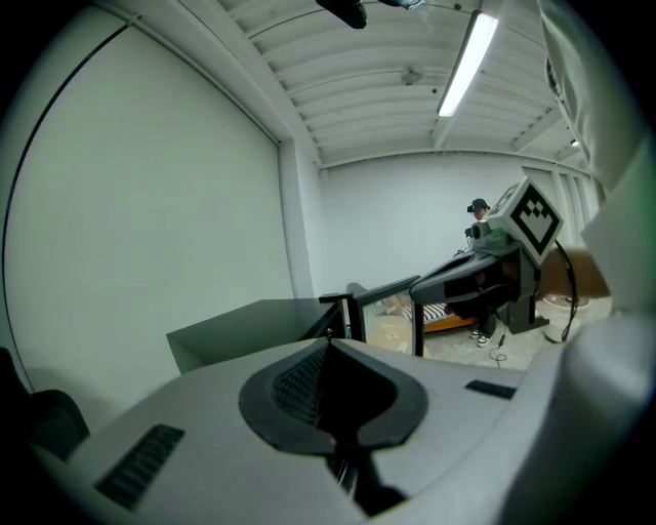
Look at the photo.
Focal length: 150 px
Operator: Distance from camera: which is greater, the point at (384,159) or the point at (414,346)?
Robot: the point at (384,159)
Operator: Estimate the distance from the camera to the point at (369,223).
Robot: about 7.6 feet
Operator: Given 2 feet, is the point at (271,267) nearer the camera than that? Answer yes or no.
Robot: no
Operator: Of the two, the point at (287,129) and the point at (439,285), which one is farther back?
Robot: the point at (287,129)
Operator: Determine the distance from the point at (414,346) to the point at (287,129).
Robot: about 7.1 feet
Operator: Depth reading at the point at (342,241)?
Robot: about 7.9 feet
